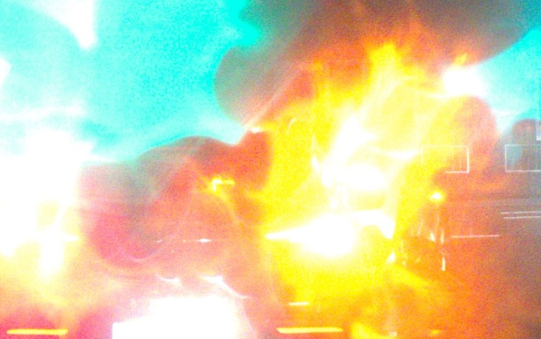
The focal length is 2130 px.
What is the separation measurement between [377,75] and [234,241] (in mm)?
32363

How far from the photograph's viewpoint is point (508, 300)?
18661 mm

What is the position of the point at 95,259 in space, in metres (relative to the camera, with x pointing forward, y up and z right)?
(9.17, -0.39, -0.75)

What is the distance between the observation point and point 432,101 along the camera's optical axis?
41.2m

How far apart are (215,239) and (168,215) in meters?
0.23

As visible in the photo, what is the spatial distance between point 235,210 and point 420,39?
106 ft

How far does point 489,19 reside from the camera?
134 ft

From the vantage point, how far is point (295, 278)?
9177mm

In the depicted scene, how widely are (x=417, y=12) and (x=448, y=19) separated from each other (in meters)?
0.60

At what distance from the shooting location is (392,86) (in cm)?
4123

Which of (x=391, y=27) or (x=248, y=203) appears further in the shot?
(x=391, y=27)

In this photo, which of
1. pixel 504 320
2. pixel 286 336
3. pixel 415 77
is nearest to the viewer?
pixel 286 336

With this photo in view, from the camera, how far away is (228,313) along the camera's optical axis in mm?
9143

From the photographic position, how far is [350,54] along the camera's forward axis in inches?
1626

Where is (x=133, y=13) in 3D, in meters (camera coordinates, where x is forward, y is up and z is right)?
(41.87, 3.04, -2.71)

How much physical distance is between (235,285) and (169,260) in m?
0.30

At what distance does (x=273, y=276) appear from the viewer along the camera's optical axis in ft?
30.3

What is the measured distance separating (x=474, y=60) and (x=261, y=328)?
32071mm

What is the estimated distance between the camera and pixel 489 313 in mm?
17214

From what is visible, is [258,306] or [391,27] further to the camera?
[391,27]

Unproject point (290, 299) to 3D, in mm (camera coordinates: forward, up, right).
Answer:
(9131, -552, 84)

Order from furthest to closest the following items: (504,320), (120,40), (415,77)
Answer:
1. (415,77)
2. (120,40)
3. (504,320)

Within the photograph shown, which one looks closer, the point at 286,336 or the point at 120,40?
the point at 286,336
